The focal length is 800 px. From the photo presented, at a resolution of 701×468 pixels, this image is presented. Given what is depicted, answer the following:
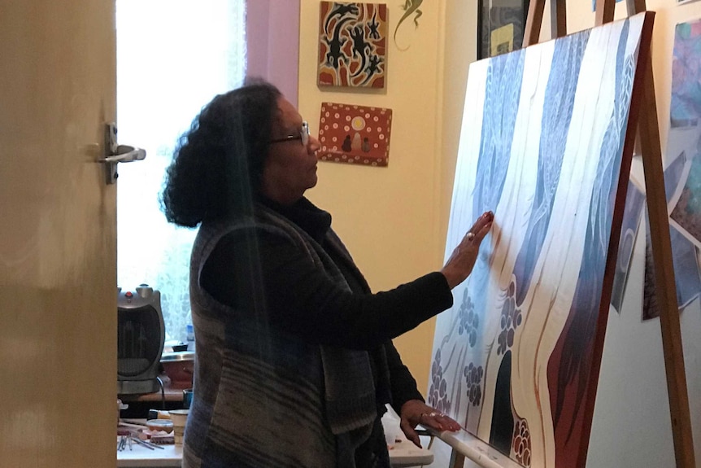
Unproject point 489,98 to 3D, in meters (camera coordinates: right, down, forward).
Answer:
(0.27, -0.27, 1.59)

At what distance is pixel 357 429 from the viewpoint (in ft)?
4.68

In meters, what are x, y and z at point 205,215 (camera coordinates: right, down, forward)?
(-0.26, -0.03, 1.42)

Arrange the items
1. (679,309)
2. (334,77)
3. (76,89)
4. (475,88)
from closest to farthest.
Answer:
(76,89) < (679,309) < (475,88) < (334,77)

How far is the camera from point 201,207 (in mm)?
1410

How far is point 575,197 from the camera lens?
120cm

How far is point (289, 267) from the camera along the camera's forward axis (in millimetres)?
1320

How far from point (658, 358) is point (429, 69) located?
1.65m

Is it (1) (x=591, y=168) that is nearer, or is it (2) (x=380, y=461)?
(1) (x=591, y=168)

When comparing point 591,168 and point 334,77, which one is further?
point 334,77

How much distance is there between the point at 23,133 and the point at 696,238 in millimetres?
978

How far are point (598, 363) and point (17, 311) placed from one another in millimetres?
753

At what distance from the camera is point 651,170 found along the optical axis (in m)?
1.18

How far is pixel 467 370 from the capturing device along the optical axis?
4.99ft

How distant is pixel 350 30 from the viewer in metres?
2.71

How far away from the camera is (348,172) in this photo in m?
2.76

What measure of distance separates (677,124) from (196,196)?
817 mm

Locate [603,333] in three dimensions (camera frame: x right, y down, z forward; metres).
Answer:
(0.35, 0.14, 1.11)

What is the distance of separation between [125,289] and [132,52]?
2.55 ft

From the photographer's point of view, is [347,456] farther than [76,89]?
Yes

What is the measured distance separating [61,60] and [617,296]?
1026 mm

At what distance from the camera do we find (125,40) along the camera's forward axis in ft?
8.60

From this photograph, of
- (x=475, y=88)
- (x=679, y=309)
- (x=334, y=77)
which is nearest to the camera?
(x=679, y=309)
